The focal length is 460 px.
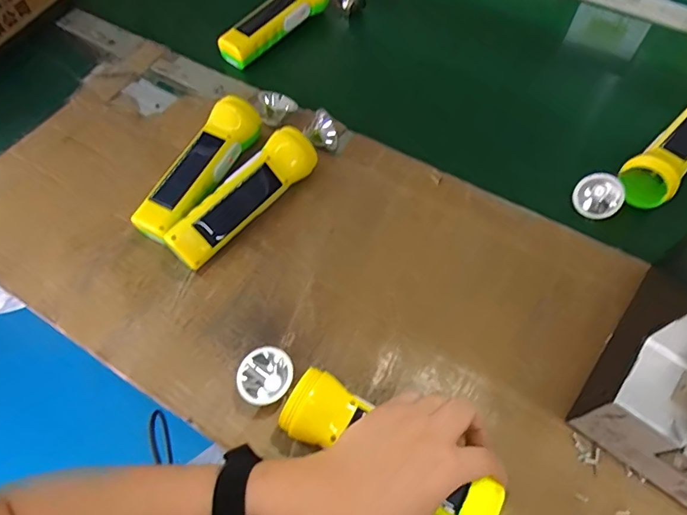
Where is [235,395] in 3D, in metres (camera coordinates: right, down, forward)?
(-0.088, 0.113, 0.376)

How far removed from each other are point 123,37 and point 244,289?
1.362 ft

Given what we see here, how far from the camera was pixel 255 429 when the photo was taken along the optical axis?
1.217 feet

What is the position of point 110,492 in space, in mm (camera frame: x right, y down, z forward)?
(-153, 154, 304)

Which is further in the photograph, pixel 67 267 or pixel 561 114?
pixel 561 114

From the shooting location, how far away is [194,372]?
1.273ft

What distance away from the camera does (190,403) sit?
37.7cm

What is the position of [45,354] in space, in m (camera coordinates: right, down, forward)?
(-0.814, 0.263, 1.263)

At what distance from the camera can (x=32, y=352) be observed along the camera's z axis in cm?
125.2

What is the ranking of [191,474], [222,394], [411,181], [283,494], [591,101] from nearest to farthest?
1. [283,494]
2. [191,474]
3. [222,394]
4. [411,181]
5. [591,101]

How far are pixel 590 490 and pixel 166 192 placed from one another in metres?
0.44

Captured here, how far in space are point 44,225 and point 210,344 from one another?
20.7 centimetres

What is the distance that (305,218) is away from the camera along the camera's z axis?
0.46 meters

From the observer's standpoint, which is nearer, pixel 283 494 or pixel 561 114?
pixel 283 494

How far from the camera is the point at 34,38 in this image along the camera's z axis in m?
0.62

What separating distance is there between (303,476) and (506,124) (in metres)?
0.80

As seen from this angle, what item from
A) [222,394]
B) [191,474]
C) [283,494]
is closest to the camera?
[283,494]

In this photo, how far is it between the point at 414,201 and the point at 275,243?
148 mm

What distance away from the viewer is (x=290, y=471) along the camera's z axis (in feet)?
0.98

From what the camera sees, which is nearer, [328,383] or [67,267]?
[328,383]

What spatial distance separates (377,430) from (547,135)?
2.514ft

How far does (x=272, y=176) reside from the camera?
443 mm

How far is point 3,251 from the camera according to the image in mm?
437
